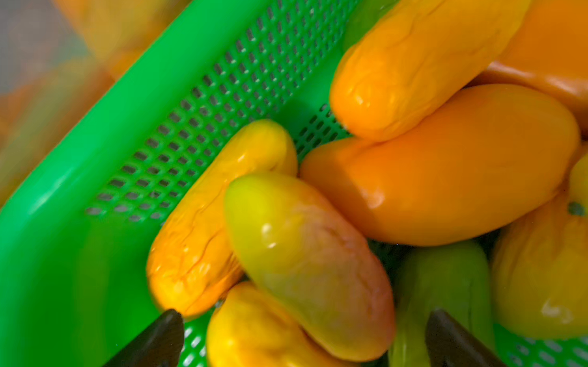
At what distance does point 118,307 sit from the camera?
143 mm

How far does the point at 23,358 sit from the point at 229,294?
3.13 inches

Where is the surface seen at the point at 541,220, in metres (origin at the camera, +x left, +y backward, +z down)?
(-0.131, -0.133, 0.018)

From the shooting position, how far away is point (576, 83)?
128 millimetres

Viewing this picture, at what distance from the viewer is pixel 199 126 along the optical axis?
13.6cm

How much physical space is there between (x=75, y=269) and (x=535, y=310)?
0.714 ft

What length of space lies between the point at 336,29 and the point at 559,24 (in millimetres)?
125

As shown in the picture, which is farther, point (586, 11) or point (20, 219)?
point (586, 11)

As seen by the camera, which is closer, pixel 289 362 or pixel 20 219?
pixel 20 219

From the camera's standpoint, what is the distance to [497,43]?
0.115 meters

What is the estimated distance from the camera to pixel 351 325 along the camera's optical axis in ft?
0.382

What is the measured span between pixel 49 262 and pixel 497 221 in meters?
0.201

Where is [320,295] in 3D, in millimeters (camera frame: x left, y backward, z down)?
(-11, -110, 43)

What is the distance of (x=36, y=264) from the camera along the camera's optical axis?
0.109 m

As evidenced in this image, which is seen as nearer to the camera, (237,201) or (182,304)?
(237,201)

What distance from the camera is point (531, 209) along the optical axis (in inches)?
5.15

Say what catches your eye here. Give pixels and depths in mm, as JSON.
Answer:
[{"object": "yellow-green blushed mango", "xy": [305, 260], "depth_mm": 106}, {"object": "green perforated plastic basket", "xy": [47, 220], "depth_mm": 105}]

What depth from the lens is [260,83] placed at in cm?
15.0
